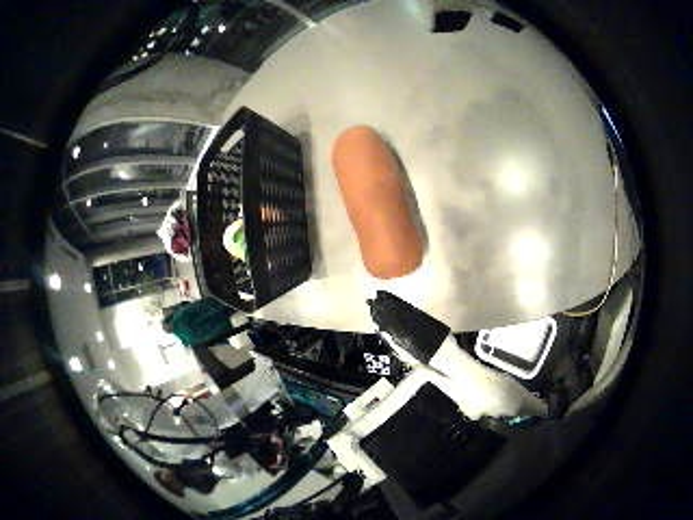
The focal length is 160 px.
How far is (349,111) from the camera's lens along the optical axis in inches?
9.42

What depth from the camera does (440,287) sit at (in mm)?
216

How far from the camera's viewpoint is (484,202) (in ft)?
0.56

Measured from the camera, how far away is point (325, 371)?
32.4 centimetres

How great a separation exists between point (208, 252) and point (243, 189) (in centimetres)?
30.4

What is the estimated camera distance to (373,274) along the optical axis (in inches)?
7.76

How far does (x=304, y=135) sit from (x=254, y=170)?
0.17 metres

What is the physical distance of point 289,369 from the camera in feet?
1.20

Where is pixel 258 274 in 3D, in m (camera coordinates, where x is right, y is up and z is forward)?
(-0.123, -0.027, 0.220)

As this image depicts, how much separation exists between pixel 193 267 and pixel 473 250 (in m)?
1.66

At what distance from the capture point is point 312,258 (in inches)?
13.07

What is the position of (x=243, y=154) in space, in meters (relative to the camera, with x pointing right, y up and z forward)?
(-0.142, 0.144, 0.186)

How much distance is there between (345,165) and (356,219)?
6.9cm

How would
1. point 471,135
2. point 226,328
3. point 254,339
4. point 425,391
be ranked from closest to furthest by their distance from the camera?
1. point 471,135
2. point 425,391
3. point 254,339
4. point 226,328

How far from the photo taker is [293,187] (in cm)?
28.9

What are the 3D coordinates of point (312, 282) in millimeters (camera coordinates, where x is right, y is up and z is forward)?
(-65, -58, 341)

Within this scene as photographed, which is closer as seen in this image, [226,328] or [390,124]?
[390,124]

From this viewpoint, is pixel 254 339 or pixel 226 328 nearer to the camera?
pixel 254 339

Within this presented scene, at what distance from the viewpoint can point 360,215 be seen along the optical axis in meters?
0.18

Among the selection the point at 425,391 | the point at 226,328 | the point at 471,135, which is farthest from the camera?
the point at 226,328

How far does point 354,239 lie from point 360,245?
0.08m

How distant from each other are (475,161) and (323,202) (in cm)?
25.9
